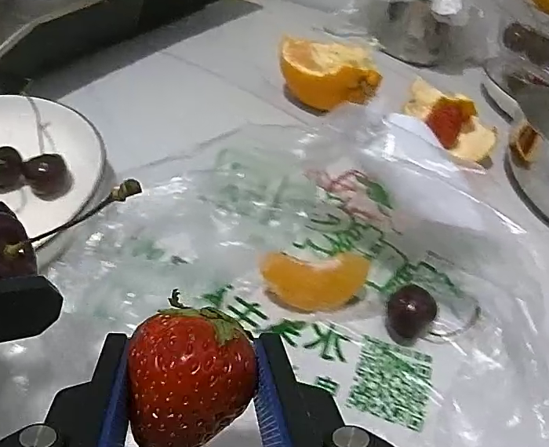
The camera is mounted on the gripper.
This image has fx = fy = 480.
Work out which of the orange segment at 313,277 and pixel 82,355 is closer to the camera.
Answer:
pixel 82,355
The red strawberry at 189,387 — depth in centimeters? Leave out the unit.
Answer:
9.9
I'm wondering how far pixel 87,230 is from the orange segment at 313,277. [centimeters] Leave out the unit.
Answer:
12.2
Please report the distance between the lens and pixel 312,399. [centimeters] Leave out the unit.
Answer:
9.6
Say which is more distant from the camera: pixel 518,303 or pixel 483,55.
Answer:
pixel 483,55
